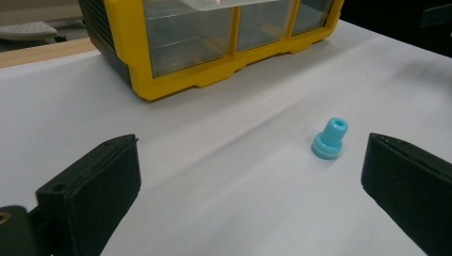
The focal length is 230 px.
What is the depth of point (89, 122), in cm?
22.9
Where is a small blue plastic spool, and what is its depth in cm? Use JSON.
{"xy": [326, 143], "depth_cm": 21.8}
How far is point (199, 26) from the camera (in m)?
0.253
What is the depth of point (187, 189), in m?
0.186
